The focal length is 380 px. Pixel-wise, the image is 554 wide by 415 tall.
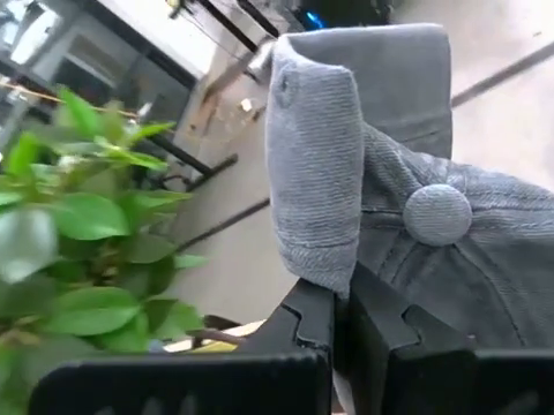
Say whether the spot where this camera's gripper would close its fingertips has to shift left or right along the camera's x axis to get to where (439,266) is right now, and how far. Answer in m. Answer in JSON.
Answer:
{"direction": "right", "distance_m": 0.033}

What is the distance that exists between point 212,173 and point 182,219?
1.720 ft

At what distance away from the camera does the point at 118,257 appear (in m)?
0.226

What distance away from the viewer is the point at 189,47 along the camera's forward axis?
4598 millimetres

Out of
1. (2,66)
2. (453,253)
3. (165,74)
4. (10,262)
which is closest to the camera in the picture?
(453,253)

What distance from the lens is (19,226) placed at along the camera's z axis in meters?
0.180

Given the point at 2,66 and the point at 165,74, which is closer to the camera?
the point at 2,66

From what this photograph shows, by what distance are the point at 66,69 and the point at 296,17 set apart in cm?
245.6

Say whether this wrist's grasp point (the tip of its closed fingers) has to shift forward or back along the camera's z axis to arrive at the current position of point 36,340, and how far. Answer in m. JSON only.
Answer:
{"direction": "forward", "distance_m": 0.071}

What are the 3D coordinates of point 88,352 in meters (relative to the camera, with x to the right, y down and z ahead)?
(-0.087, 0.067, 0.179)

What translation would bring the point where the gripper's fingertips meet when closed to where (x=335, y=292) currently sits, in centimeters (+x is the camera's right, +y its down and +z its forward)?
(-0.5, 0.0, -2.5)

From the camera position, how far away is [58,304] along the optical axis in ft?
0.634

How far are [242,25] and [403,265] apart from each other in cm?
477.8

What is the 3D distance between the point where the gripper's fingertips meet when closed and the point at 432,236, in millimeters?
30

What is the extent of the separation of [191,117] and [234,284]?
276.6cm

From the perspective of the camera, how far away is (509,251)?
111 mm

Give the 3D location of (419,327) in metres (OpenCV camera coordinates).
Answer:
(0.025, 0.021, 0.063)

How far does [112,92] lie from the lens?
4.061 meters

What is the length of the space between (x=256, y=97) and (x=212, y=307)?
219.5 centimetres

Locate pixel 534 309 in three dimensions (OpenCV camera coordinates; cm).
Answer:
(8.2, 3.2, 11.2)

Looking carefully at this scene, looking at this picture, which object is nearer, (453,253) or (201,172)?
(453,253)

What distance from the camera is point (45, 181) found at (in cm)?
21.2

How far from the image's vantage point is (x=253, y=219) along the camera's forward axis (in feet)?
8.668

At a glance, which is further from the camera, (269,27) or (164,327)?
(269,27)

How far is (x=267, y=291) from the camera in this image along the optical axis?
212.4cm

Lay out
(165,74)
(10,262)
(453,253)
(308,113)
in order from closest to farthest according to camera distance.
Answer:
1. (308,113)
2. (453,253)
3. (10,262)
4. (165,74)

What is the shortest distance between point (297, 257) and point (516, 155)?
1.568 metres
